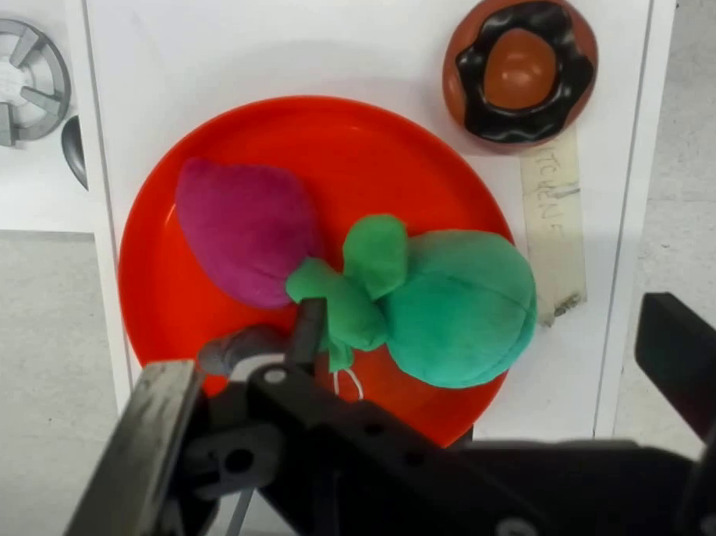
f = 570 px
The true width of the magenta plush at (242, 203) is 5.9cm.
